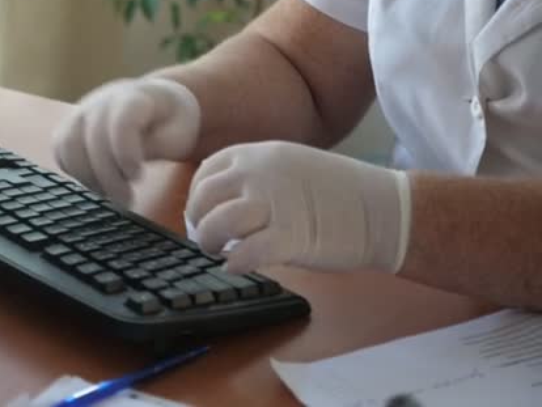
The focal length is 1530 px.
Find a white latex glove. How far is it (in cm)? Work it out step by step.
Pixel: (300, 210)
Edges: (190, 196), (407, 223)
Size in pixels = sqrt((407 - 190)^2 + (223 - 196)^2) = 219 px
Actual size: about 15.2 cm
Distance from the camera = focal length * actual size / size in pixels = 1530 * 15.2 / 219 = 106.2 cm
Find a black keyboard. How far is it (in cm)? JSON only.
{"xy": [55, 234], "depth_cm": 108.8}
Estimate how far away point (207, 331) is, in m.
1.014
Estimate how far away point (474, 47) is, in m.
1.296
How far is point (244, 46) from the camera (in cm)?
148.6
